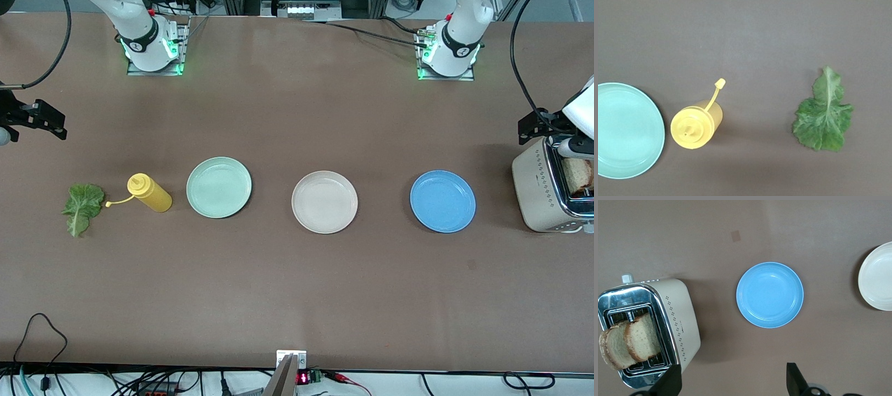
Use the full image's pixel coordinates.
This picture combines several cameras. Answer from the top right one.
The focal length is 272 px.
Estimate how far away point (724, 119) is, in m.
0.565
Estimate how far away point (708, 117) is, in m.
0.404
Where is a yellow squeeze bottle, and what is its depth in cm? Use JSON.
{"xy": [696, 126], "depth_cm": 39.5}
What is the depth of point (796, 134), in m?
0.567
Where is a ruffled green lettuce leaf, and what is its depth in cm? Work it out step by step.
Position in the image: (824, 113)
Endpoints: (812, 148), (838, 74)
Size in the image = √((838 − 812)² + (148 − 74)²) = 78 px
Actual size ≈ 16.0 cm
Distance from the camera = focal length × actual size ÷ size in the image = 272 × 16.0 ÷ 78 = 55.8 cm
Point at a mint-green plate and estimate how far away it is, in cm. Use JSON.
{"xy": [615, 131], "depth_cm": 56.2}
